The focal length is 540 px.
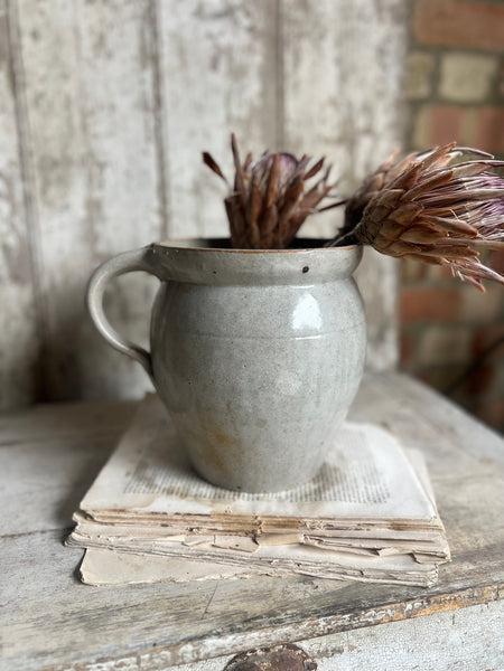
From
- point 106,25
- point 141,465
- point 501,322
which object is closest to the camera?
point 141,465

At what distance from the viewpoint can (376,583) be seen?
0.43 m

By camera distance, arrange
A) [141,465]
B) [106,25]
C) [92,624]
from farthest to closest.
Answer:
1. [106,25]
2. [141,465]
3. [92,624]

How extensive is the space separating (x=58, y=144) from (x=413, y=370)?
0.81 meters

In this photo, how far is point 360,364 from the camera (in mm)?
508

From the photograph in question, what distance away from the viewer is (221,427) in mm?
477

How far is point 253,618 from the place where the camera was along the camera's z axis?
390 mm

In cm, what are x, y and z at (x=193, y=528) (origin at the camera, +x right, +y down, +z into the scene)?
(-5, 16, 46)

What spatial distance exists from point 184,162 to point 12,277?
298mm

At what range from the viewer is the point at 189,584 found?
43cm

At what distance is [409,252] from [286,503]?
0.24 metres

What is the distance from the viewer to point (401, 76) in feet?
2.81

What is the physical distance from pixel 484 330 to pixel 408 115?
0.48m

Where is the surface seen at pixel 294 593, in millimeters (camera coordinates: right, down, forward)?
(32, 197, 415)

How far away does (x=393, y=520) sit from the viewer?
45 centimetres

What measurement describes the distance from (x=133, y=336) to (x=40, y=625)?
1.66 ft

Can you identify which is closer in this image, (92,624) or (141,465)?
(92,624)

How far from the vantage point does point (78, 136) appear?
0.76m

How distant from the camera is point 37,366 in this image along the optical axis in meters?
0.82

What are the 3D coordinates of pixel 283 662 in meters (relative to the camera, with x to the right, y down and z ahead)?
(0.02, 0.24, 0.39)

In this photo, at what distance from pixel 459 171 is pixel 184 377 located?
280mm

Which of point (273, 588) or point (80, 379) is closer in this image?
point (273, 588)

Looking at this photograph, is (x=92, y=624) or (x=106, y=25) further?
(x=106, y=25)
